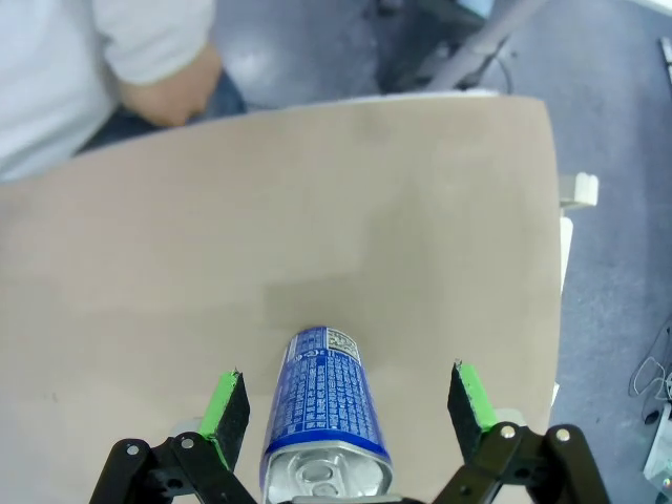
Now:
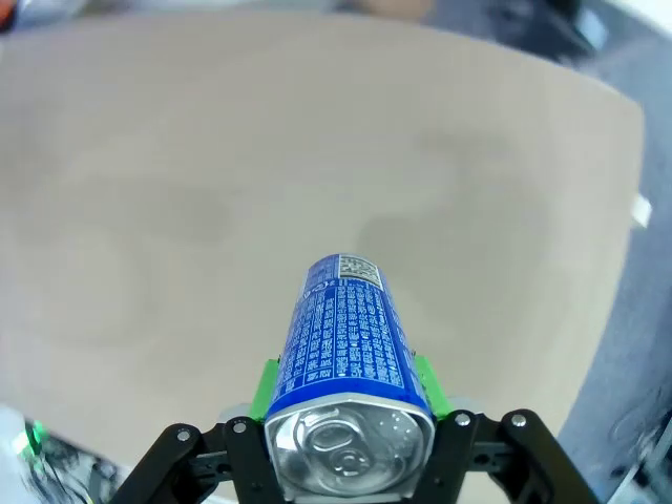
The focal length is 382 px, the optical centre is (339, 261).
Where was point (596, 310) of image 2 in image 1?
[530, 405]
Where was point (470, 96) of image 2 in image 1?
[240, 209]
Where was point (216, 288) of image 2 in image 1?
[86, 489]
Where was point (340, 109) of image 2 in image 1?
[97, 290]
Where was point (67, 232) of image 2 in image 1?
out of view
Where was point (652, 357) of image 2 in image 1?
[648, 305]
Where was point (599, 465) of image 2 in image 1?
[628, 426]
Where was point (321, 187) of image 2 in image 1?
[118, 384]
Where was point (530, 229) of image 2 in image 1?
[392, 356]
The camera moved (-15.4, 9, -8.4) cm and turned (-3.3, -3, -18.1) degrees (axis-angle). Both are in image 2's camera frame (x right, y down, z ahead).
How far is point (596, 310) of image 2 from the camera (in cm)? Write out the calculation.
Match in image 1: (530, 405)
Lens distortion: too large to triangulate
Depth ≈ 34.7 cm
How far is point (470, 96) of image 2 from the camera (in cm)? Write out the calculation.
Match in image 1: (240, 209)
Lens distortion: too large to triangulate
Depth ≈ 31.2 cm
